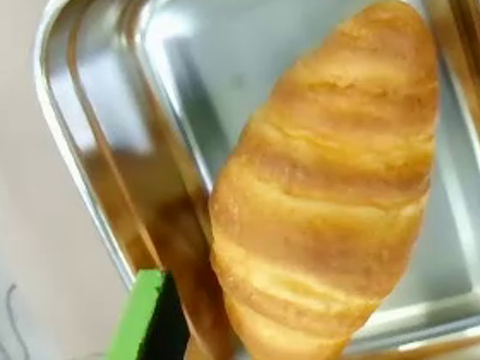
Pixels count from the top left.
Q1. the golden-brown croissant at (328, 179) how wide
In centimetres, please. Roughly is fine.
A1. Just about 6cm.

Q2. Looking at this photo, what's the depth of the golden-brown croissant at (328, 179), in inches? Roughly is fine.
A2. Approximately 7in.

